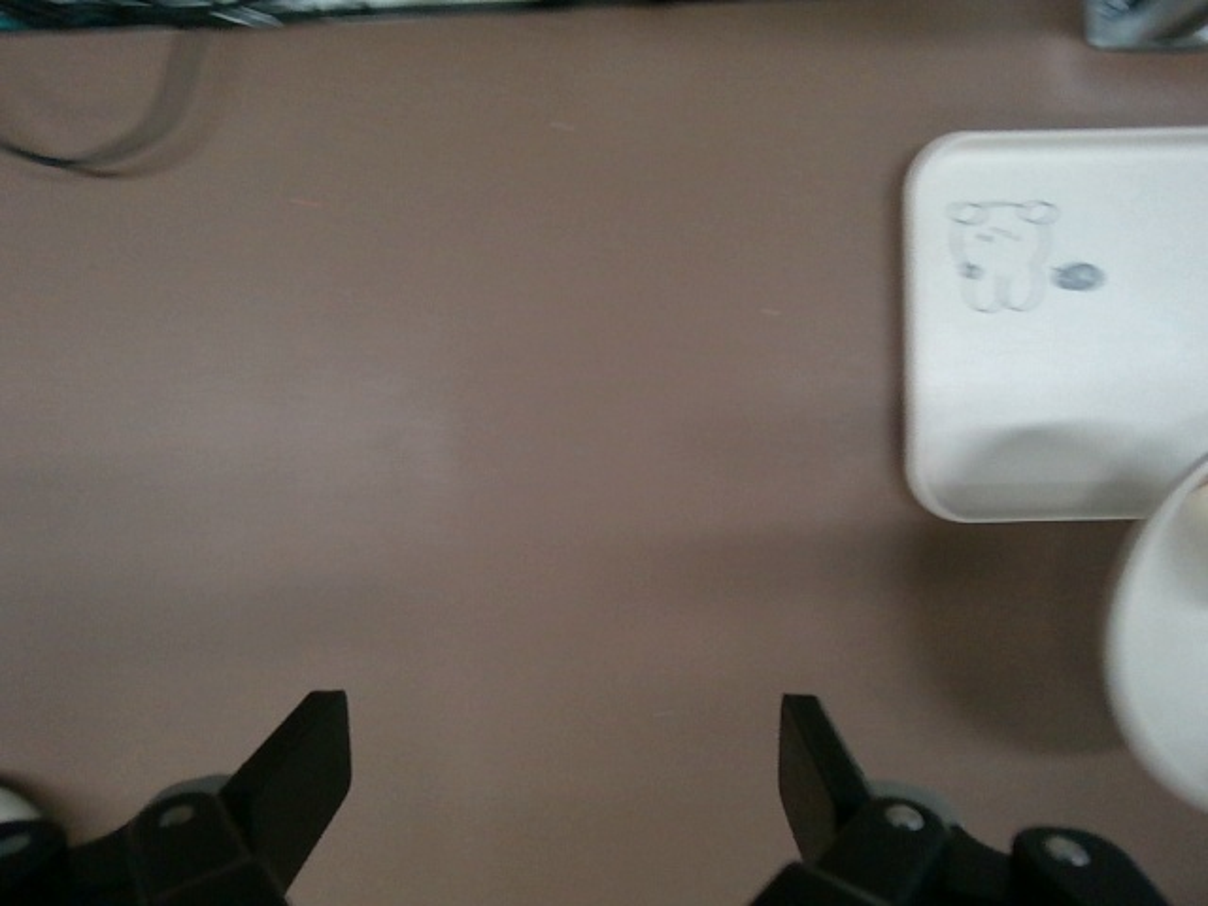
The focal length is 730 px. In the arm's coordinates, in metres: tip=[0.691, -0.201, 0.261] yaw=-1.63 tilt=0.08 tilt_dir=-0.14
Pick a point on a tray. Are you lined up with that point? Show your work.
Tray: pixel (1057, 378)
Going straight down, the gripper lands at: (590, 564)
Gap right in the image ≈ 0.273 m
Gap up in the image ≈ 0.105 m
Image right, in the arm's axes = (cos(yaw), sin(yaw)) = (cos(-1.63), sin(-1.63)) = (-0.059, -0.998)
Image up, in the arm's axes = (-sin(yaw), cos(yaw)) = (0.998, -0.059)
Move = gap right * image right + gap up * image up = 0.273 * (-0.059, -0.998) + 0.105 * (0.998, -0.059) = (0.089, -0.279) m
Goal = tip + move = (0.691, -0.201) + (0.089, -0.279) = (0.780, -0.480) m
Distance to move = sqrt(0.089^2 + (-0.279)^2) = 0.293 m
Lined up (within 0.02 m)? 0.293 >= 0.02, so no
